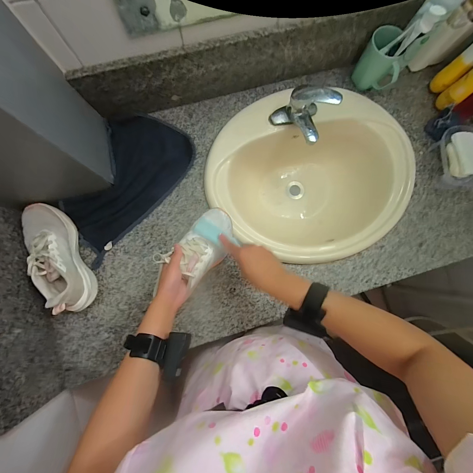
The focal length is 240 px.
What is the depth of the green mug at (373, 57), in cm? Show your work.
Edge pixels: (398, 27), (363, 91)
Real size across the view ≈ 18.1 cm
Apparent size = √((398 − 363)² + (91 − 27)²) = 73 px
Distance = focal length × real size / apparent size = 240 × 18.1 / 73 = 59.5 cm
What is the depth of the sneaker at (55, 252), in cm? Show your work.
Edge pixels: (33, 203), (76, 312)
Real size across the view ≈ 25.4 cm
Apparent size = √((76 − 33)² + (312 − 203)²) = 117 px
Distance = focal length × real size / apparent size = 240 × 25.4 / 117 = 52.1 cm
